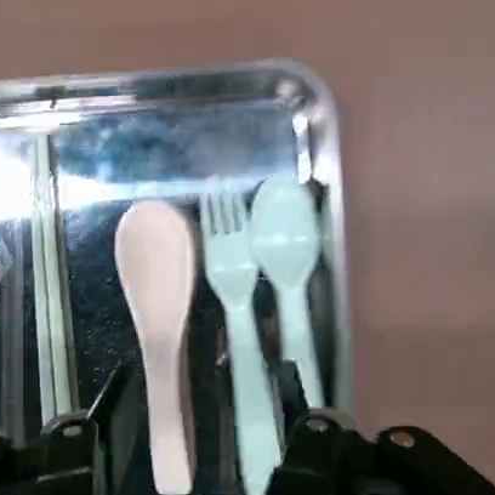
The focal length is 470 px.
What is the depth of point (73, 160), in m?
0.241
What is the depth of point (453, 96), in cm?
23.5
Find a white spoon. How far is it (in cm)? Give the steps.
Position in the image: (154, 242)
Opposite edges: (155, 202), (155, 482)
Apparent size = 482 − 202 = 280 px
Physical size ≈ 12.8 cm
Distance from the camera = focal length × physical size / apparent size = 470 × 12.8 / 280 = 21.5 cm
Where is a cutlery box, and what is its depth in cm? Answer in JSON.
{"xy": [154, 134], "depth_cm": 24.0}
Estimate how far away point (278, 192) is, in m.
0.229
